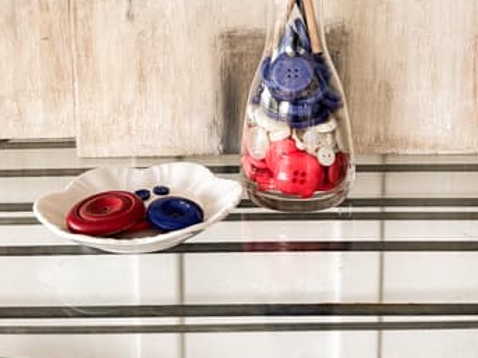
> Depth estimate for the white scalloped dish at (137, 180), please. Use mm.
695
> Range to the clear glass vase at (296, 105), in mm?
656
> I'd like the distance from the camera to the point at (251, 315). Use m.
0.577
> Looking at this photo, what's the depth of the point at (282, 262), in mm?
618
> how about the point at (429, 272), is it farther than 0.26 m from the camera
Yes.
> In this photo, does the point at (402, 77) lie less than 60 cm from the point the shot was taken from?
No.
